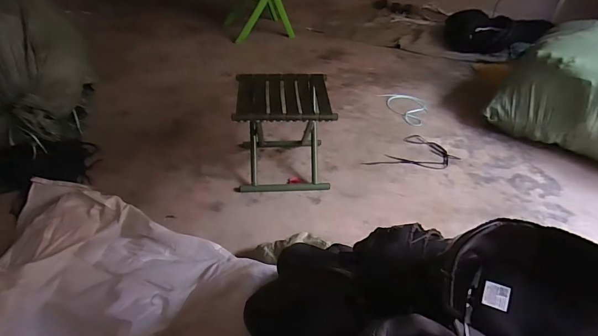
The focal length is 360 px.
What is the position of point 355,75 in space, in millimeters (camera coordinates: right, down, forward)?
(308, -509, 1951)

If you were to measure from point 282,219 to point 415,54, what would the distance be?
4.813ft

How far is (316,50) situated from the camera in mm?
2205

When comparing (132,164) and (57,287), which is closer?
(57,287)

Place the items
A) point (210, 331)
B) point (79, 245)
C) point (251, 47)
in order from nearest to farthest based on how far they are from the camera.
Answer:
point (210, 331) < point (79, 245) < point (251, 47)

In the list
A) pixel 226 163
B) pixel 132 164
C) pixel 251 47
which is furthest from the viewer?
pixel 251 47

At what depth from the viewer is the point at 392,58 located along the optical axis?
6.732ft

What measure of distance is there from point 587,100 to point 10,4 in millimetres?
1863

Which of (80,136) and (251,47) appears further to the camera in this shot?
(251,47)

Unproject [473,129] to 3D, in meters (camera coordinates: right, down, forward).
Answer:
(0.783, -0.174, 1.590)

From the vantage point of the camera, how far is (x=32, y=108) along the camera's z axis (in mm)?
1026

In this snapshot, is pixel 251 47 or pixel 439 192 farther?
pixel 251 47

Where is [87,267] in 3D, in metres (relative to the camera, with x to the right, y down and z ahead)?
(-0.595, 0.280, 0.997)

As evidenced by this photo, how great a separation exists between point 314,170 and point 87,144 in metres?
0.922

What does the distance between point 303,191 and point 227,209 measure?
0.263 m

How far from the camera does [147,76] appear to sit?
5.404ft

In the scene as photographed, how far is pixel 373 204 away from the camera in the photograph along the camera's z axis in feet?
3.913

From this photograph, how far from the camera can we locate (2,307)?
759 millimetres

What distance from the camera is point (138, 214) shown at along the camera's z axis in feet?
3.533

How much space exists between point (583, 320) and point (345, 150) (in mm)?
1069

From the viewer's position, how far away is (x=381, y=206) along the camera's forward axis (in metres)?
1.186

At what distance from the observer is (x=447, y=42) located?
2370 millimetres

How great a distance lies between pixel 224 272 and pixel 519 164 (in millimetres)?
1188
